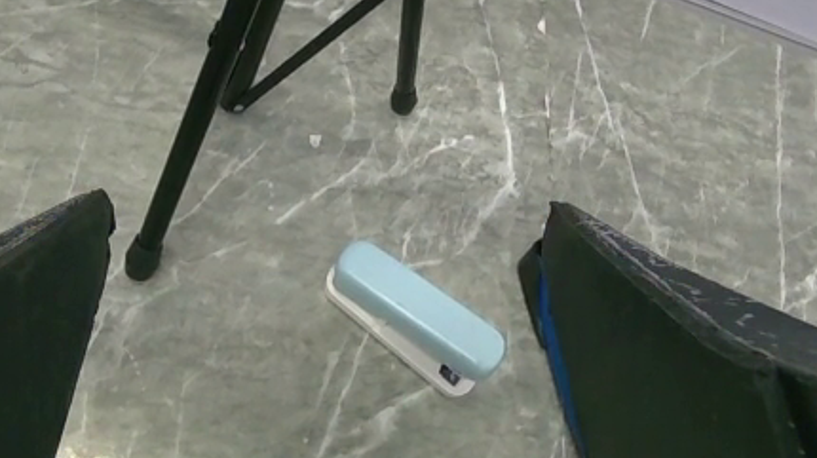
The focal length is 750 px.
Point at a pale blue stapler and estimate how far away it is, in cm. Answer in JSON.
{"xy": [456, 348], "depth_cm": 39.8}
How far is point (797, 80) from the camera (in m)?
0.723
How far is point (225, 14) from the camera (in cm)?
31.8
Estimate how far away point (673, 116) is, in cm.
63.2
